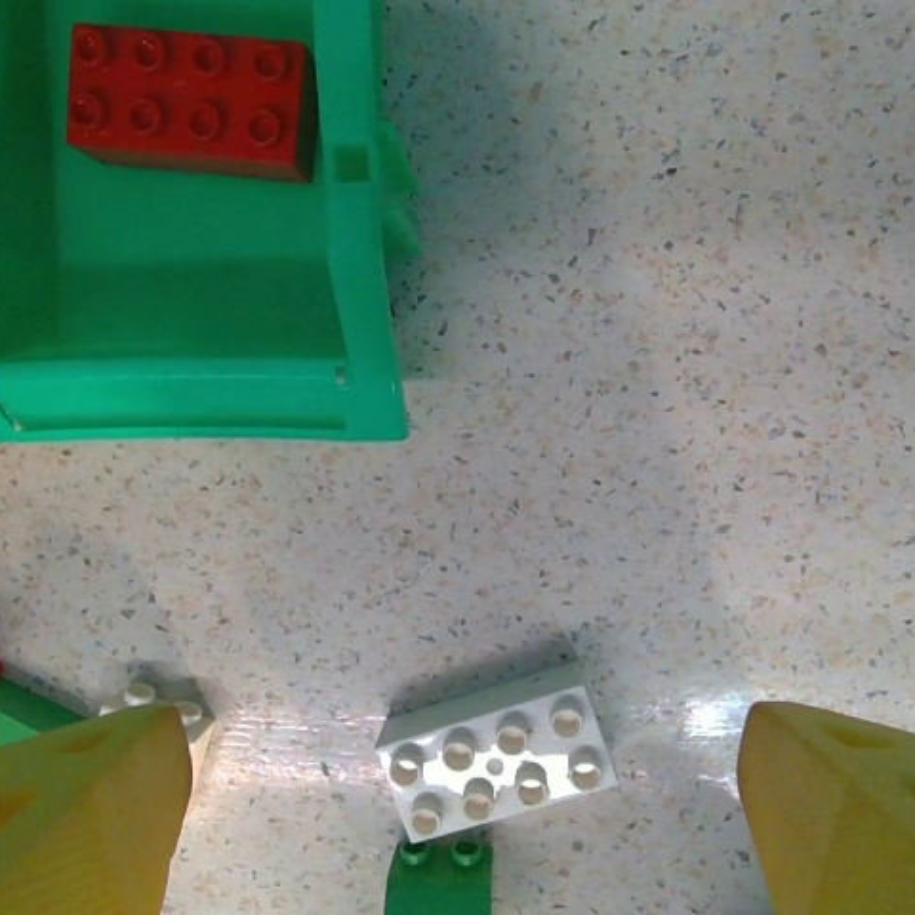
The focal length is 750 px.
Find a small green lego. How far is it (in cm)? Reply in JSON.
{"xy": [433, 877], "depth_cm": 22.3}
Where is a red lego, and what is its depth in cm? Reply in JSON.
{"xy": [157, 100], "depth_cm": 19.6}
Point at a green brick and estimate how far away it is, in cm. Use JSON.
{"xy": [0, 713], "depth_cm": 23.0}
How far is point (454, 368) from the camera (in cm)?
22.0
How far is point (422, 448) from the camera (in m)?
0.224
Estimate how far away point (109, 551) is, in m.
0.237
